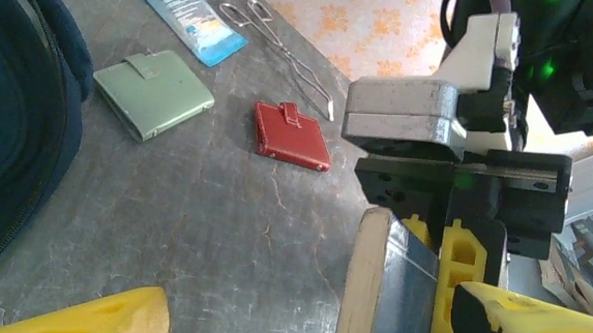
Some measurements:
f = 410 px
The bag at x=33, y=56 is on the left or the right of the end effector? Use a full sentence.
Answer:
Relative to the gripper, the bag at x=33, y=56 is on the left.
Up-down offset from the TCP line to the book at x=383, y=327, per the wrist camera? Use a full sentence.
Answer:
In the eye-in-hand camera, the up/down gap between the gripper's aim and the book at x=383, y=327 is 2.5 cm down.
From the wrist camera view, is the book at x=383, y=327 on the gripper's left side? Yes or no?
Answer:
No
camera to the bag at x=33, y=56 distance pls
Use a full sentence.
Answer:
The bag at x=33, y=56 sits 28.3 cm from the camera.
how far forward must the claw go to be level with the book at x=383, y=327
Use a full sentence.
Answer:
Depth-wise, along the approach, the book at x=383, y=327 lies in front of the fingers by 1.6 cm.
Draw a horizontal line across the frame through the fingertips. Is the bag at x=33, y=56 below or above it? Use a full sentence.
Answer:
In the frame, the bag at x=33, y=56 is above the fingertips.
